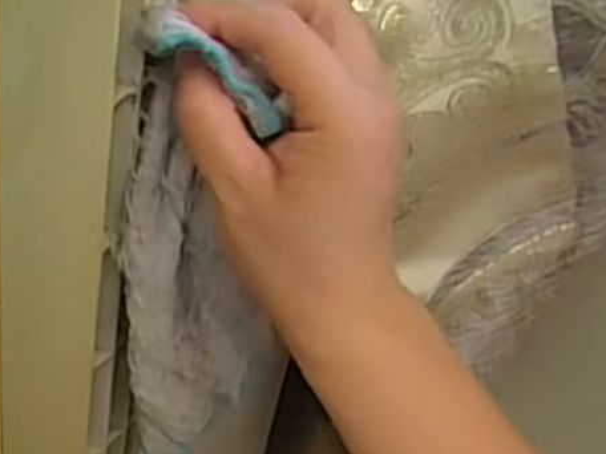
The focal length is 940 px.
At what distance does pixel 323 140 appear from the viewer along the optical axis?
0.311 m

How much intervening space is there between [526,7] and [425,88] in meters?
0.051

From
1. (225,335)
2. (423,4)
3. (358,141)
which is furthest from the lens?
(423,4)

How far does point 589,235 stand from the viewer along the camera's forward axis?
18.09 inches

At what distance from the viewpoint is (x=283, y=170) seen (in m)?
0.316

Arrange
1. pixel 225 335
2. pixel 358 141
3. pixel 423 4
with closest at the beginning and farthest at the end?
pixel 358 141, pixel 225 335, pixel 423 4

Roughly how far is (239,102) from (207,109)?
0.036 ft

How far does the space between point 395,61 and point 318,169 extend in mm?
141

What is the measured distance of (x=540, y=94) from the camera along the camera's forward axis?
0.422 metres

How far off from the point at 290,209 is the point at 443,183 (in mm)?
141

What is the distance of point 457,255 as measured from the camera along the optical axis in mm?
456

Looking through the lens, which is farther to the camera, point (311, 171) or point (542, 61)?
point (542, 61)

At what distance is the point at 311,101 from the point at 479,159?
0.475 feet

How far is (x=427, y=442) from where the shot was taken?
323 millimetres

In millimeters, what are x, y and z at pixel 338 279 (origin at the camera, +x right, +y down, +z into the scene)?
(11, 18, 321)

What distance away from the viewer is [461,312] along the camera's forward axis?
1.529ft

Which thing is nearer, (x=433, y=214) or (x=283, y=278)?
(x=283, y=278)

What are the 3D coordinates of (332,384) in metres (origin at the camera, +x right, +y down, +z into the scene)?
(0.010, 0.054, 0.327)

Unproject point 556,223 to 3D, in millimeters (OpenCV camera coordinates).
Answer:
(112, -1, 453)

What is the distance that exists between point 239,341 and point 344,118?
4.55 inches

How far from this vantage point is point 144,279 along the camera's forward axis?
372 millimetres

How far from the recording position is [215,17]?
31.8cm
